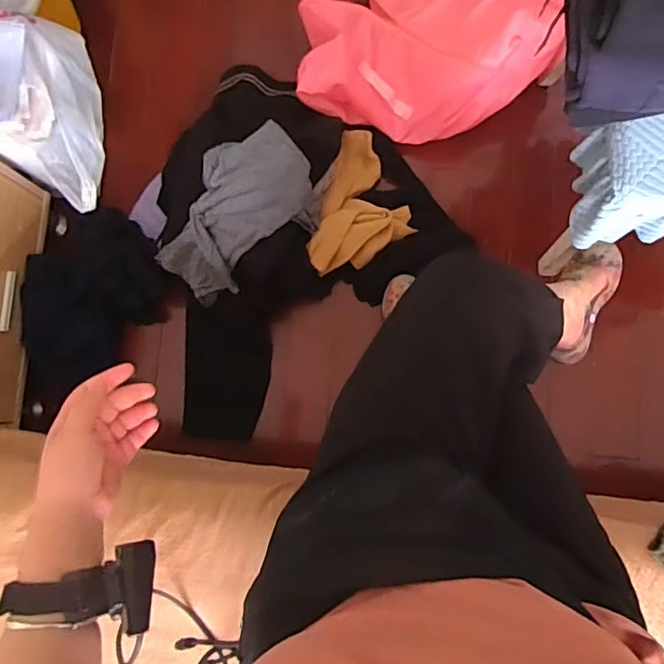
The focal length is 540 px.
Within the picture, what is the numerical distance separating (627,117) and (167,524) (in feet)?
2.647

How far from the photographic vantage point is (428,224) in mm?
1156

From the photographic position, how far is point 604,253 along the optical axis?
908 mm

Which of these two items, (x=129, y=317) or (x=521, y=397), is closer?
(x=521, y=397)

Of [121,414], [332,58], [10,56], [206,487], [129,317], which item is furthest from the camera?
[129,317]

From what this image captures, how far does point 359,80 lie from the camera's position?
1127mm

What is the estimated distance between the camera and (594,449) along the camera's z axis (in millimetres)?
1098

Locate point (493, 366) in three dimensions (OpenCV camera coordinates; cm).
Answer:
(16.4, 3.5, 53.7)

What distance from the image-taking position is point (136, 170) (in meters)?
1.354

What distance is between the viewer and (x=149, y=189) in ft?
4.163

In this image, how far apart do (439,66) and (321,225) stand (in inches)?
15.97

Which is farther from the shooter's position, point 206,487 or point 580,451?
point 580,451

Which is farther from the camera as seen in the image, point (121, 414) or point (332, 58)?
point (332, 58)

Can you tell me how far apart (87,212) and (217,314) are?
1.135 ft

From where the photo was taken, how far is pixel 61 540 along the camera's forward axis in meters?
0.415

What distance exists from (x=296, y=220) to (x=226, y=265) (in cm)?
16.1

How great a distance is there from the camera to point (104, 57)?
1.325 metres

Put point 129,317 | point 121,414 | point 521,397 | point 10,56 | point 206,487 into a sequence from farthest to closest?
point 129,317
point 10,56
point 206,487
point 521,397
point 121,414

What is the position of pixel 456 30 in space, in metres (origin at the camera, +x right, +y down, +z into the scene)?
(0.253, -0.610, 1.086)

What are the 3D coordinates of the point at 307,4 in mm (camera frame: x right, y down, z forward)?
(-49, -675, 1121)

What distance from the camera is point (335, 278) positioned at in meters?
1.201

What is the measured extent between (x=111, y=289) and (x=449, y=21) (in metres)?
0.904

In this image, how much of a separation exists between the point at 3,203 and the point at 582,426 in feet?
4.020
